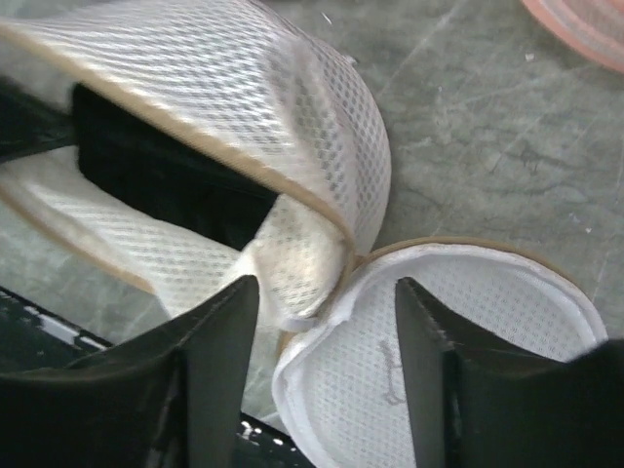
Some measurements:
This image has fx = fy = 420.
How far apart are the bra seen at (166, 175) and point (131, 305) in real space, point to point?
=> Best guess: 114 mm.
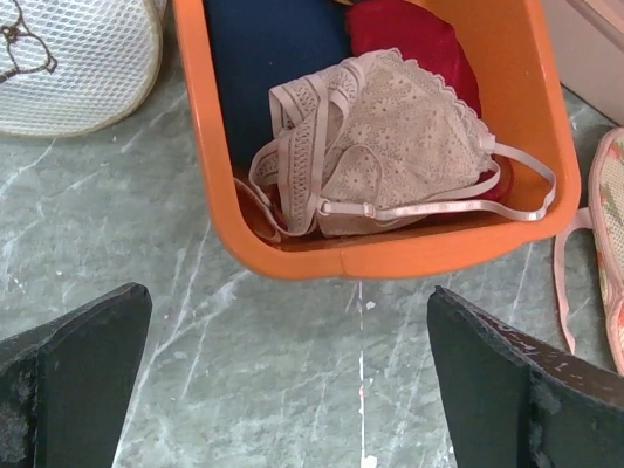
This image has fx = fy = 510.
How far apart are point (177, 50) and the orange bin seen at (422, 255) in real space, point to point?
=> Best guess: 249 mm.
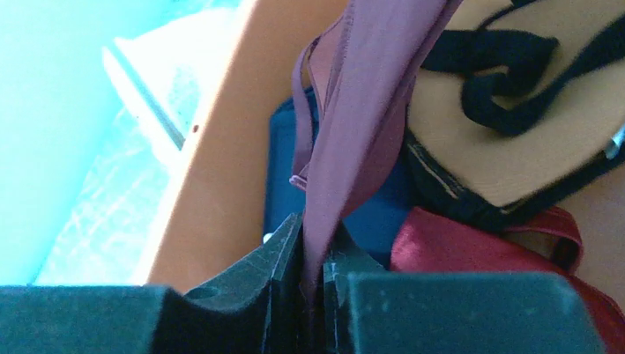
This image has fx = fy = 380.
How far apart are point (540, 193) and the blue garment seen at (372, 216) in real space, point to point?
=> Best guess: 84 mm.
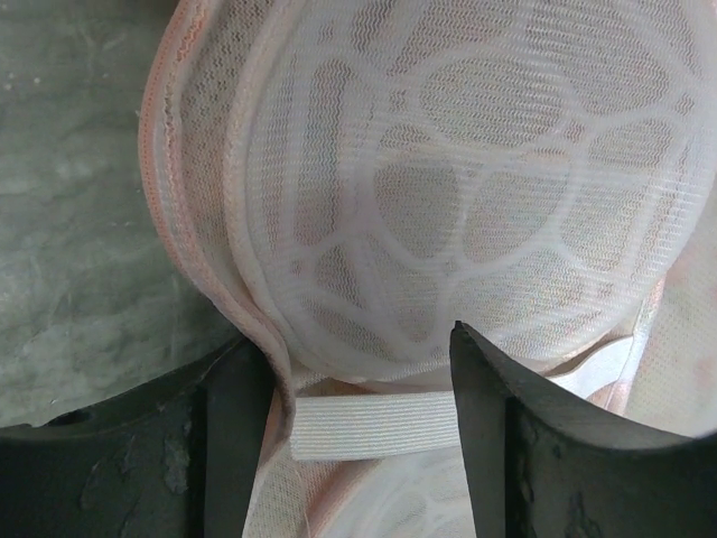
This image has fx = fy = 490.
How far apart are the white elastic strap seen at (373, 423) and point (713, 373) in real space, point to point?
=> Best guess: 219 mm.
